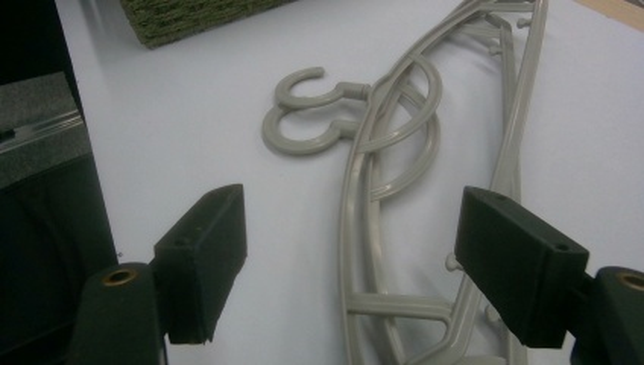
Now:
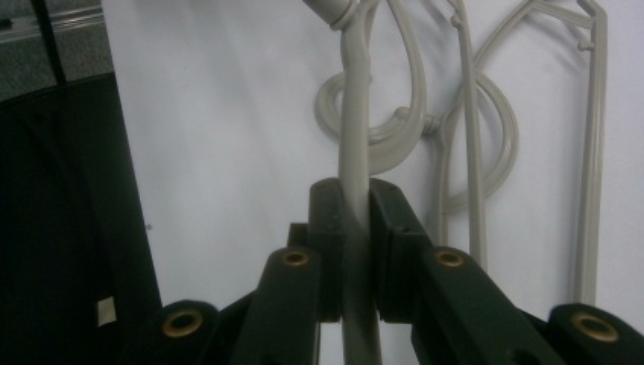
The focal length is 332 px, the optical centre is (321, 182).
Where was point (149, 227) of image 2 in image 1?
[120, 254]
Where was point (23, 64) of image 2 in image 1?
[25, 166]
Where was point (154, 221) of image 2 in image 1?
[123, 249]
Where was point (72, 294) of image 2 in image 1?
[53, 343]
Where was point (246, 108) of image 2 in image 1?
[204, 146]
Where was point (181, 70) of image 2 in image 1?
[146, 125]
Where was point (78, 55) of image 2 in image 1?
[75, 150]
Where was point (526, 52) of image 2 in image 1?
[447, 64]
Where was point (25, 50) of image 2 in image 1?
[26, 154]
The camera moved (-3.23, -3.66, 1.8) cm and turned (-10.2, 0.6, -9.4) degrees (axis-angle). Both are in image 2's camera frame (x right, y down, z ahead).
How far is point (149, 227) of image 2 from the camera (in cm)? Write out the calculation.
Match in image 1: (120, 254)
Lens distortion: small
Corrected for the turn = (120, 254) rotated by (10.2, -0.6, 9.4) degrees = (114, 161)
Shift in y = 161 - 227 = -66 px
Pixels from centre = 161 - 182 = -21 px
Depth = (focal length × move down - pixels from centre × move ahead) / shift = (332 × (-3.66) - (-21) × 1.8) / (-66) = (-1215.12 - (-37.8)) / (-66) = -1177.32 / (-66) = 17.8 cm
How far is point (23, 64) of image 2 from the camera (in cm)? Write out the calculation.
Match in image 1: (25, 166)
Lens distortion: small
Corrected for the turn = (25, 166) rotated by (10.2, -0.6, 9.4) degrees = (19, 54)
Shift in y = 54 - 64 = -10 px
Pixels from centre = 54 - 182 = -128 px
Depth = (focal length × move down - pixels from centre × move ahead) / shift = (332 × (-3.66) - (-128) × 1.8) / (-10) = (-1215.12 - (-230.4)) / (-10) = -984.72 / (-10) = 98.5 cm
